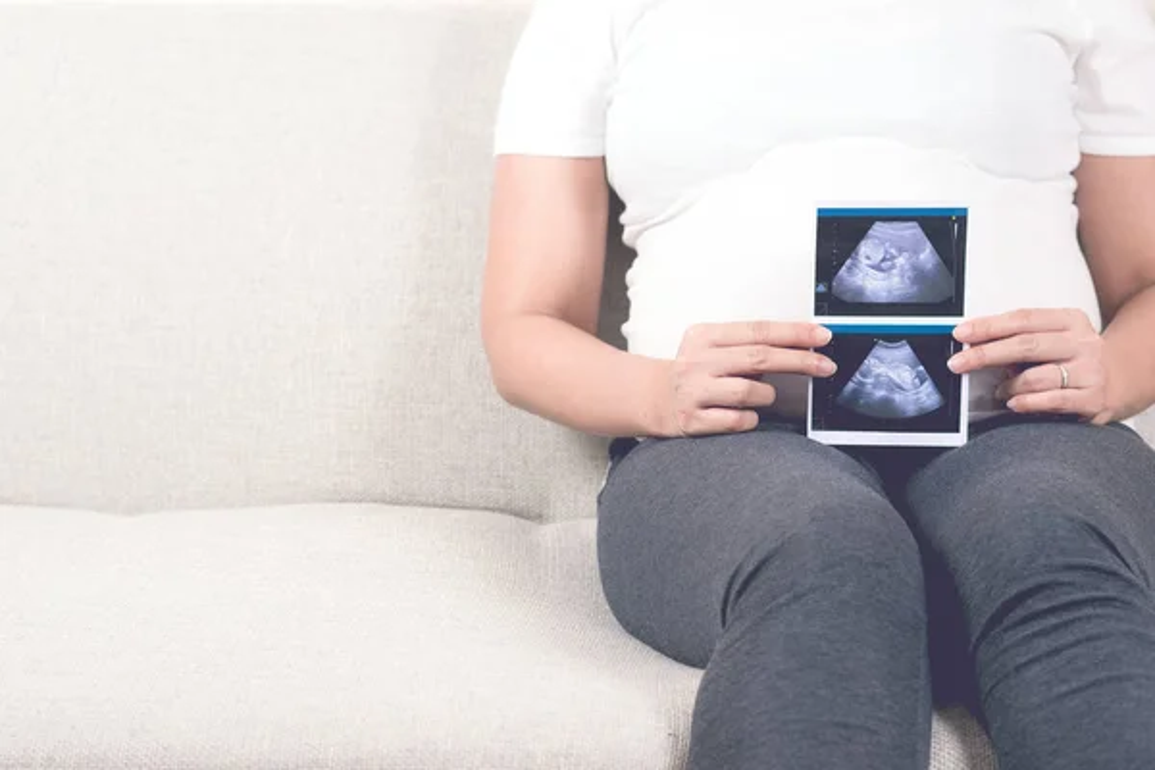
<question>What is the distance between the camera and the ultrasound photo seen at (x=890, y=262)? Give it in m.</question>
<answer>Roughly 1.75 meters</answer>
